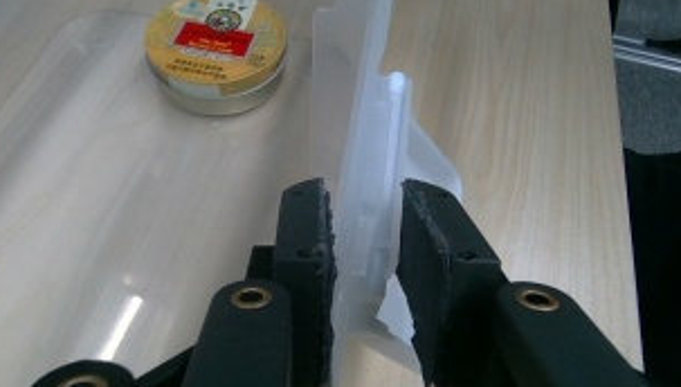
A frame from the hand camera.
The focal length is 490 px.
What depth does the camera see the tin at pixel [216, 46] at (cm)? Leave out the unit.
23.6
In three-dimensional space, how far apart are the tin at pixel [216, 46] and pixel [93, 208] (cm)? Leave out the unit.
9.6
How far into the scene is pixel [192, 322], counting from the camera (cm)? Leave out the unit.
18.9
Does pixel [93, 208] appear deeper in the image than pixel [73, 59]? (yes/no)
No.
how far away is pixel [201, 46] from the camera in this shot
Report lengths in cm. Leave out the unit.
23.5
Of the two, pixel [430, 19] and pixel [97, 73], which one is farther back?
pixel [430, 19]
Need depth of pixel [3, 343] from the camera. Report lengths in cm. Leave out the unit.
17.8
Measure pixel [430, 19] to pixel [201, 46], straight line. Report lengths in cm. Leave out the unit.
14.3
